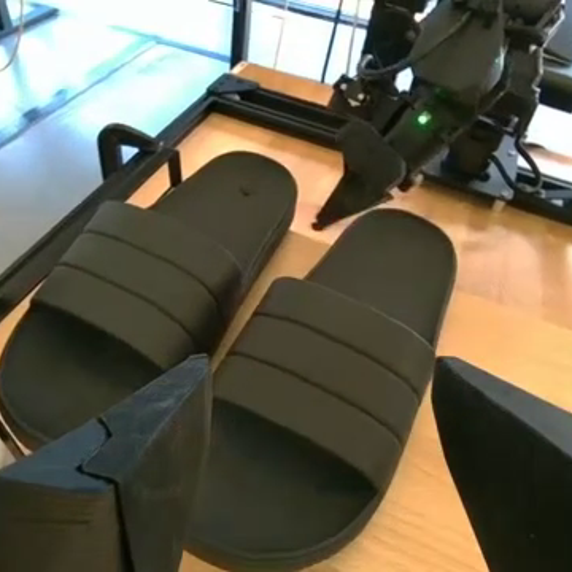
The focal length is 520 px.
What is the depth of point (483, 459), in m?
0.079
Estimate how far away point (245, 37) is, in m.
2.343
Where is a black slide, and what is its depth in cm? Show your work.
Pixel: (324, 372)
Opposite edges: (227, 356), (411, 426)
Apparent span = √((411 - 227)² + (426 - 356)²) = 197 px
Actual span ≈ 8.8 cm
Depth = focal length · actual span / apparent span = 520 · 8.8 / 197 = 23.2 cm
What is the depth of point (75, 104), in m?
2.518
